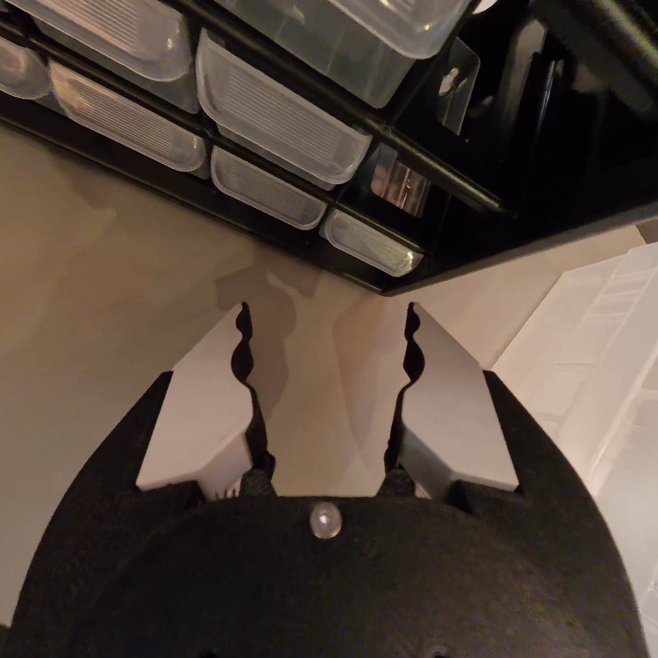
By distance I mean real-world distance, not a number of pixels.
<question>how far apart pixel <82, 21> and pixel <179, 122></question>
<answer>3.9 cm</answer>
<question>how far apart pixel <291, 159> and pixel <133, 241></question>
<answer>12.1 cm</answer>
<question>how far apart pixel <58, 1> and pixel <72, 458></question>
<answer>18.4 cm</answer>
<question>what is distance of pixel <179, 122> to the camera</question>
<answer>11.4 cm</answer>
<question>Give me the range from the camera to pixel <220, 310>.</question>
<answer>17.5 cm</answer>
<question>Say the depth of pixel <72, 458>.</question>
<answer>14.7 cm</answer>
